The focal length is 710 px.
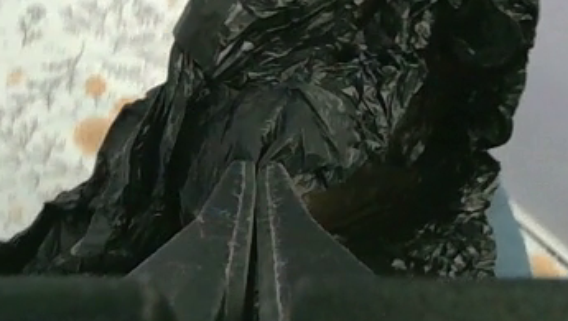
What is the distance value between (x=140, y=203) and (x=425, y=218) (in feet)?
0.28

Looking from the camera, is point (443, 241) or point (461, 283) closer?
point (461, 283)

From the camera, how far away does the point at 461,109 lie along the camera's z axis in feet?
0.68

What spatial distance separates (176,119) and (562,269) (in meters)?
0.60

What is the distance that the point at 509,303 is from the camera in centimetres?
3.5

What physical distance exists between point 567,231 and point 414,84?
0.61 m

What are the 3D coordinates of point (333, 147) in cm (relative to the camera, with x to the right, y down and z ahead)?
(1.1, -0.3, 16.5)

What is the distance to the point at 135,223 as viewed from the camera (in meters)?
0.17

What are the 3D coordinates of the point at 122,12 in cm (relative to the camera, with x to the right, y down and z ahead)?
(-15.9, -14.6, 68.2)

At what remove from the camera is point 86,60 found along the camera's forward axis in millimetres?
634

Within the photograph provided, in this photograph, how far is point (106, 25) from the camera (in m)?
0.67

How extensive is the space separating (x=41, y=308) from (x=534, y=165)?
2.447 ft

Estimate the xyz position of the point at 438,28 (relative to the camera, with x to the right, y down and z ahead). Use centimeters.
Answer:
(4.3, -3.7, 19.7)

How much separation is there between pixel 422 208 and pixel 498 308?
0.18 m

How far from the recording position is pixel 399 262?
20.3cm

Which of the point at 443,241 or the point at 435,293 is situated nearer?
the point at 435,293

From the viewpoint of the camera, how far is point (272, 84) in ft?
0.55

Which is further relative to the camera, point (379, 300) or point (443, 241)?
point (443, 241)

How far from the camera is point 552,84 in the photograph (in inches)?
26.42

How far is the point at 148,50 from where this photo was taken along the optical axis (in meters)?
0.67
